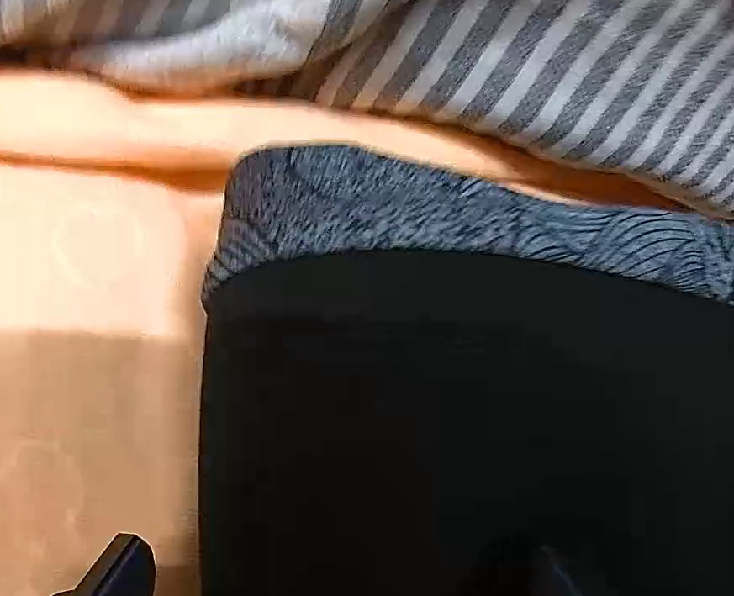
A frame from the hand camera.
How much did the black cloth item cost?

Can't tell from the photo

How far are the grey patterned waistband at pixel (525,229) and pixel (652,567) from each other?

3.6 in

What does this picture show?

A close-up of a black cloth item with a patterned blue-grey band, lying on a pale orange-tan surface beside grey and white striped fabric.

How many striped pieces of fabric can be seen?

Just one

Of pixel (208,50) and pixel (187,229), which is a longer way from the camera?

pixel (187,229)

Which one's nearer, pixel (704,382) or pixel (652,567)?

pixel (652,567)

